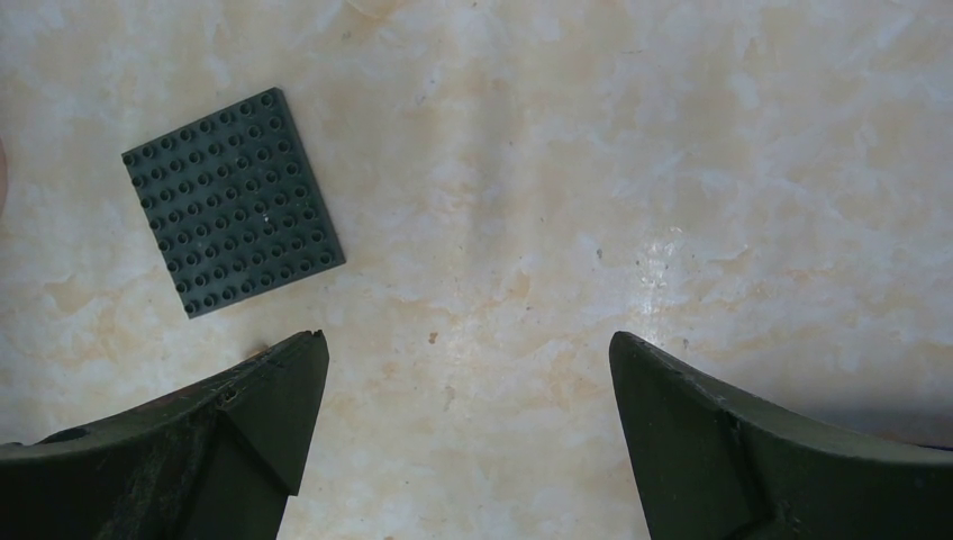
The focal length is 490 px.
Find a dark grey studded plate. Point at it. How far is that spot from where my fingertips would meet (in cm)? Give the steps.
Where the fingertips would meet: at (463, 340), depth ≈ 14.9 cm
Dark grey studded plate: at (223, 179), depth ≈ 33.8 cm
Ahead = object depth - fingertip depth = 33.8 - 14.9 = 18.9 cm
Right of the fingertips ≈ -17.4 cm
Down from the fingertips ≈ -8.6 cm
Distance = √(ahead² + right² + down²) = √(18.9² + (-17.4)² + (-8.6)²) = 27.1 cm
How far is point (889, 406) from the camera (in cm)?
31.8
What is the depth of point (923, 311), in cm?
30.7
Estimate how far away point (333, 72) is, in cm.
32.8
